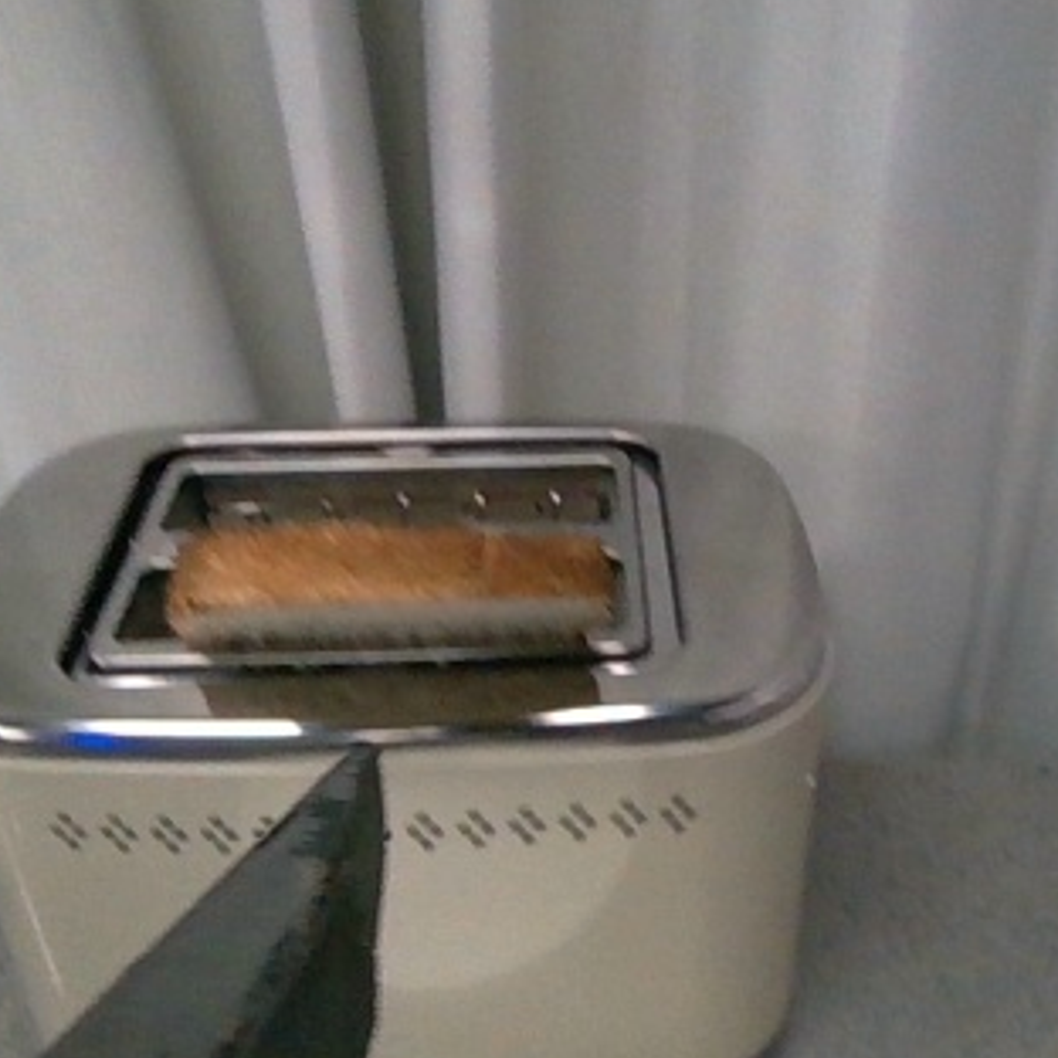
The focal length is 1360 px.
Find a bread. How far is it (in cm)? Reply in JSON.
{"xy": [340, 581], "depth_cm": 30.5}
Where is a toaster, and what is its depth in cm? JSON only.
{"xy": [595, 791], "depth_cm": 35.0}
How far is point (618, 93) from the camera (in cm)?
49.6
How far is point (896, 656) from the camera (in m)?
0.58
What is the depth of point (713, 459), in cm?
44.2
